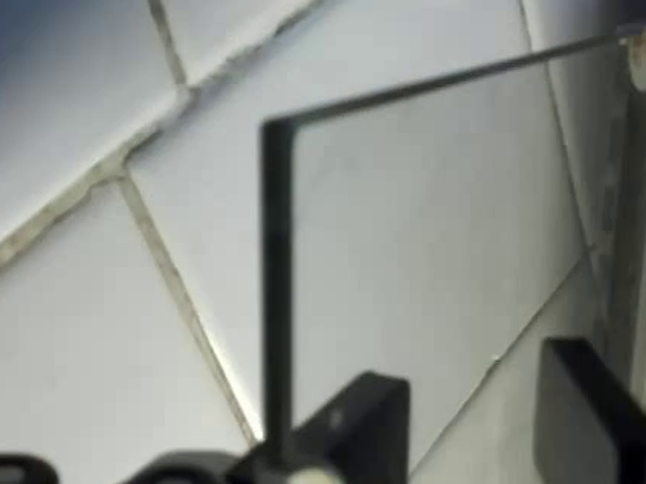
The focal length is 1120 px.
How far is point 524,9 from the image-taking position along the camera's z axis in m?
0.256

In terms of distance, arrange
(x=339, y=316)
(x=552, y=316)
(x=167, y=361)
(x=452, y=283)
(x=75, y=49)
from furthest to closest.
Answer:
1. (x=552, y=316)
2. (x=452, y=283)
3. (x=339, y=316)
4. (x=167, y=361)
5. (x=75, y=49)

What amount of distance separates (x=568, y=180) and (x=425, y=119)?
0.202 ft

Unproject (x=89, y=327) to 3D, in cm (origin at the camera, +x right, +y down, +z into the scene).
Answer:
(-3.7, 1.4, 17.4)

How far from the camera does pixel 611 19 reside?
0.933 ft

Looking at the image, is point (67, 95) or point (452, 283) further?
point (452, 283)

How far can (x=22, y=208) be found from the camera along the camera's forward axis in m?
0.161

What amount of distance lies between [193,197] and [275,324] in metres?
0.033

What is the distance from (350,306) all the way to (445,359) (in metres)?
0.038

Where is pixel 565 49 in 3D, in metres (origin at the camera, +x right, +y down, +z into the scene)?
(0.056, -0.045, 0.267)

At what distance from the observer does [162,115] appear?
0.178m

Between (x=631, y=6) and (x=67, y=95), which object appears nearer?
(x=67, y=95)

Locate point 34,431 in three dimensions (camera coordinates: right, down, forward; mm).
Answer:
(-45, 29, 169)

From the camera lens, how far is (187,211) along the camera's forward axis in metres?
0.186

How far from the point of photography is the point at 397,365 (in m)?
0.237

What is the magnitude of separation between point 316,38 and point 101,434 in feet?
0.263

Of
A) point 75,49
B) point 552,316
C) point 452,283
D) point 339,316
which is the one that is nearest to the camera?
point 75,49

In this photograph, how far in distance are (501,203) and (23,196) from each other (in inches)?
5.05

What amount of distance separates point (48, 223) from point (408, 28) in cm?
9.1

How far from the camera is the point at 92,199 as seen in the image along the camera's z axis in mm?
171

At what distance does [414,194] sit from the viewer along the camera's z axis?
0.233 meters

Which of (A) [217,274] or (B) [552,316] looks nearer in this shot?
(A) [217,274]

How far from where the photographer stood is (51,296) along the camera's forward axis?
16.8 cm
